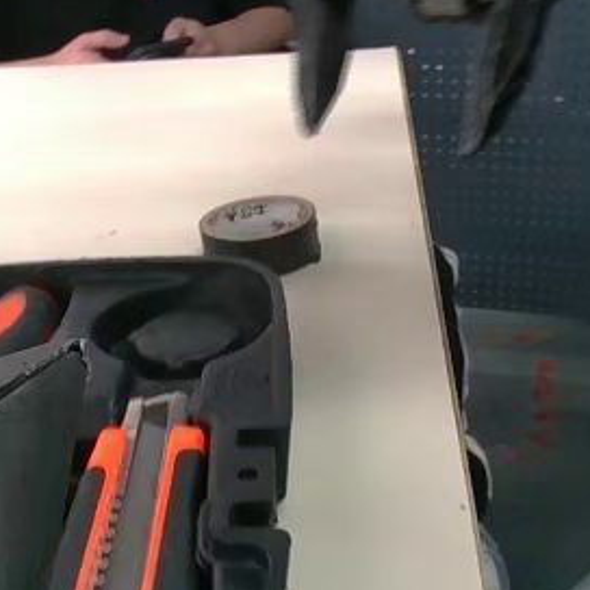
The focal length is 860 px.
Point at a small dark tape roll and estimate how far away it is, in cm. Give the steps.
Position in the image: (272, 228)
Endpoints: (202, 236), (317, 236)
Span in pixels = 317 - 202 = 115 px
Real span ~ 4.8 cm
Distance from the camera = focal length * real span / span in pixels = 860 * 4.8 / 115 = 35.9 cm
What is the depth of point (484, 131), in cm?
33.8
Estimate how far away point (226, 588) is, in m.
0.173
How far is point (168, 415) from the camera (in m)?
0.237
